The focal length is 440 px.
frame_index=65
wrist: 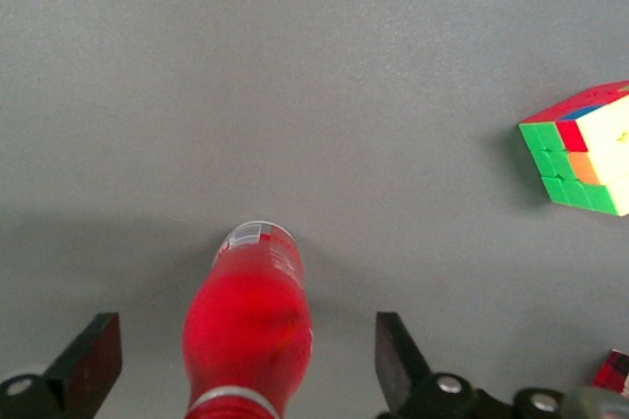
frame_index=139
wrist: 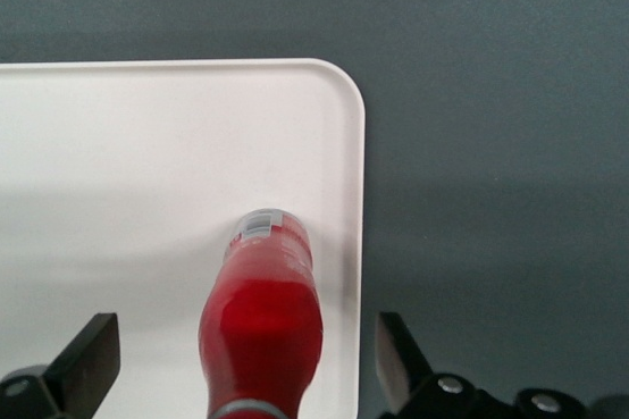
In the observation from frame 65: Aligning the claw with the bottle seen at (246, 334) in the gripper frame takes 1 millimetre right and 2 millimetres down.
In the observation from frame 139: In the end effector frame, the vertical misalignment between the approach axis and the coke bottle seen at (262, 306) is 8 millimetres up.
